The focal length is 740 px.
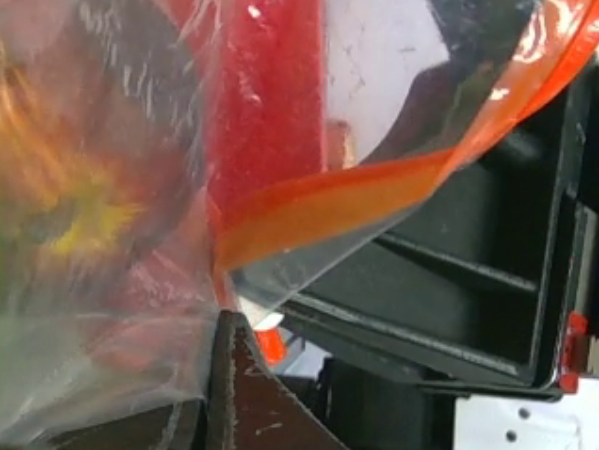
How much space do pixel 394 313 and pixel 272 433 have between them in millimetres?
97

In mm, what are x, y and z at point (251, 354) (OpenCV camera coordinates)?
(-8, 20, 114)

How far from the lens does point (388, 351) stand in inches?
7.10

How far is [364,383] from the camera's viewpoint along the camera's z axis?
43.8cm

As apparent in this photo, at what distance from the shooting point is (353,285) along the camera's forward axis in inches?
6.78

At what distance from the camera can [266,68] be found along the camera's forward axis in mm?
179

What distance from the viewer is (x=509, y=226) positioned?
19.7 centimetres

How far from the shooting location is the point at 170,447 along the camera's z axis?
0.078 metres

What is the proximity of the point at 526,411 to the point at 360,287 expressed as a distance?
32.6cm

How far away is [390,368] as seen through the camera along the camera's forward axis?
20.5 centimetres

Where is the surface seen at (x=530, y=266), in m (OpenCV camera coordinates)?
(0.058, 0.011, 0.191)

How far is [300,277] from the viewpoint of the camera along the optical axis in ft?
0.529

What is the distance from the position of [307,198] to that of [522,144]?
0.232ft
